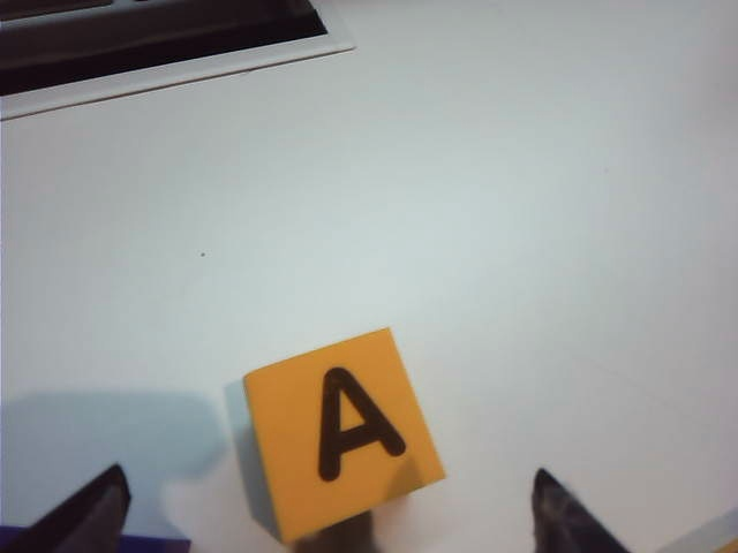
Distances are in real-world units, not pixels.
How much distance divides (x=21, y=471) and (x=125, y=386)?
0.042m

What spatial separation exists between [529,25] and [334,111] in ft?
0.481

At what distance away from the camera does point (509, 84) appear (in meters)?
0.302

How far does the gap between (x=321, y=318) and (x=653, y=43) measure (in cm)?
28.8

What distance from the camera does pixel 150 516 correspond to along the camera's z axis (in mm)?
181

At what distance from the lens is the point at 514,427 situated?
0.214 meters

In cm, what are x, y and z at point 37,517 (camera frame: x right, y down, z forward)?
(-11.5, 8.1, 17.5)

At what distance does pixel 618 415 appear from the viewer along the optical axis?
22.4 centimetres

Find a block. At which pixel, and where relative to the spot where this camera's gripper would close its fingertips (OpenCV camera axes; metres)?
(343, 432), offset (-0.001, 0.008, 0.060)

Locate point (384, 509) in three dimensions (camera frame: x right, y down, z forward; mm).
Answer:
(2, 85, 193)

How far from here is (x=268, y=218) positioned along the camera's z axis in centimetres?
23.9

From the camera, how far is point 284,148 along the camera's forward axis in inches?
10.16

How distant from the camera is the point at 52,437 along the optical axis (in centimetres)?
18.7

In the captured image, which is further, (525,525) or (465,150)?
(465,150)

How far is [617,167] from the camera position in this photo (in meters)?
0.287

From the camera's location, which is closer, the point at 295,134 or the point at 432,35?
the point at 295,134

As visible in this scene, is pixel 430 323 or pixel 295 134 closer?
pixel 430 323

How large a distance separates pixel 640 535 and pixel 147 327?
0.687ft
